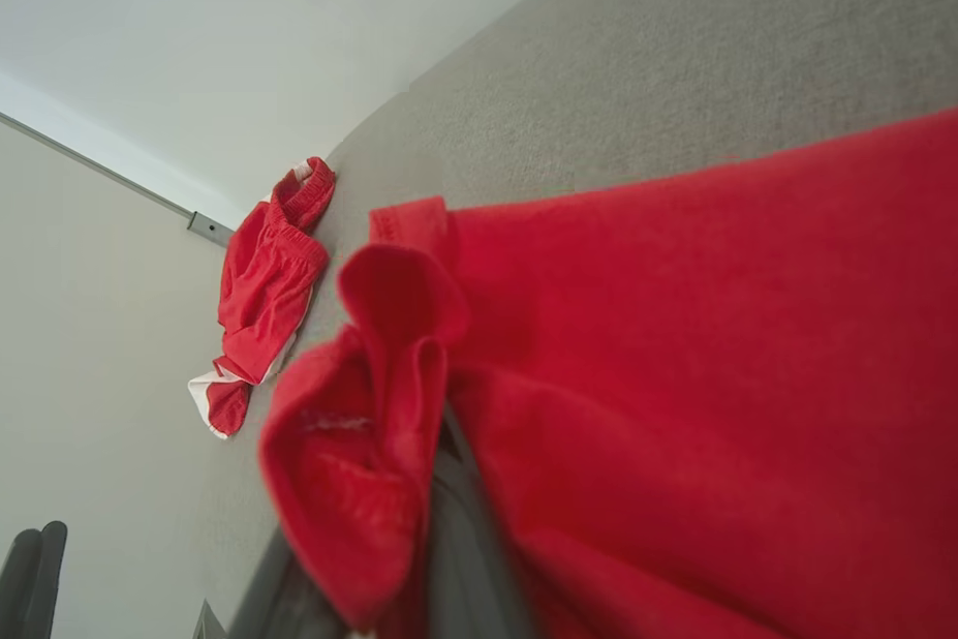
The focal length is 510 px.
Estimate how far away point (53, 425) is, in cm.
88.0
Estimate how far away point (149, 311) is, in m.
0.993
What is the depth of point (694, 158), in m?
0.167
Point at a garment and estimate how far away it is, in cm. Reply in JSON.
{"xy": [273, 268], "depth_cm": 37.7}
